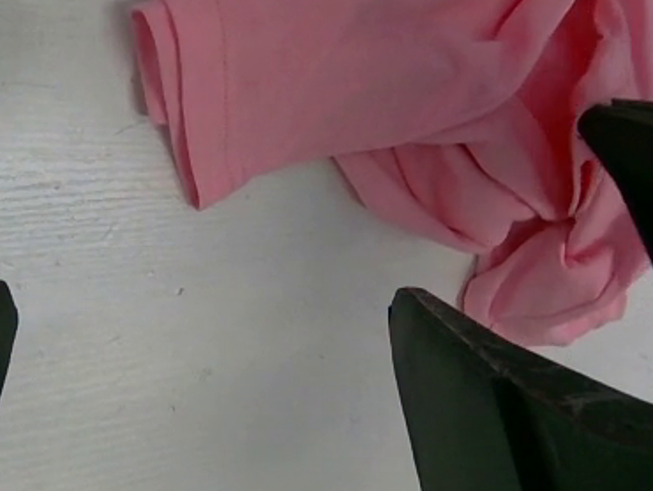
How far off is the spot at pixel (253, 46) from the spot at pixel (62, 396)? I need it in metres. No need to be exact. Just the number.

0.15

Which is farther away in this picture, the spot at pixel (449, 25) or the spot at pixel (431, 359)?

spot at pixel (449, 25)

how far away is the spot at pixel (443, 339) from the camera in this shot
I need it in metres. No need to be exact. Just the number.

0.12

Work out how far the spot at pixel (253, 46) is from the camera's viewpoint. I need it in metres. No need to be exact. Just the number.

0.23

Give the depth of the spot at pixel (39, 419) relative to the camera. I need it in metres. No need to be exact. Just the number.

0.25

